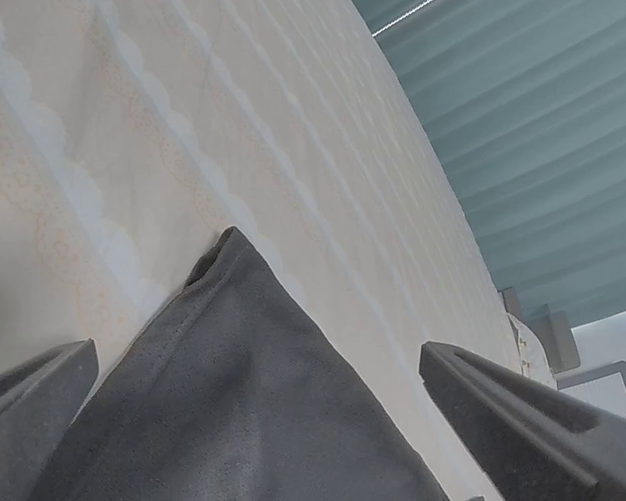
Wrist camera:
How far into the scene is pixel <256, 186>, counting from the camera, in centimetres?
I'd estimate 22.1 centimetres.
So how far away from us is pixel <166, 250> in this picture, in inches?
Its depth is about 5.9 inches.
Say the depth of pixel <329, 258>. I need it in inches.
I'd estimate 10.8 inches.
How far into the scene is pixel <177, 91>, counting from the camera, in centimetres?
Roughly 18.1 centimetres from the viewpoint.
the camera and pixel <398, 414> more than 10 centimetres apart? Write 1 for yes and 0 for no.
1
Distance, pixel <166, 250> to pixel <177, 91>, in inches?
3.9 inches or so.
